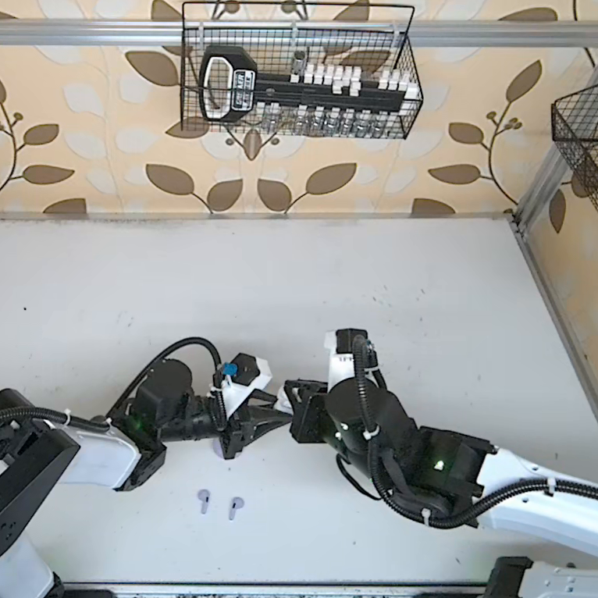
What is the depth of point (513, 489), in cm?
50.6
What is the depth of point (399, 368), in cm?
99.7
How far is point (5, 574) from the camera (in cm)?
56.3
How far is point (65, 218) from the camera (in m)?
1.228
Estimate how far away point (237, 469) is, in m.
0.889
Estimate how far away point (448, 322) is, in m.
1.060
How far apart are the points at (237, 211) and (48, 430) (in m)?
0.808
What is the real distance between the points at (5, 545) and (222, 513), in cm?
42.8
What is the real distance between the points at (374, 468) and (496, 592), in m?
0.255
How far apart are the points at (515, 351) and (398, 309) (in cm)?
21.1
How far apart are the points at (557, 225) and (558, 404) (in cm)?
40.1
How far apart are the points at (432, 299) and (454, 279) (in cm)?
6.6
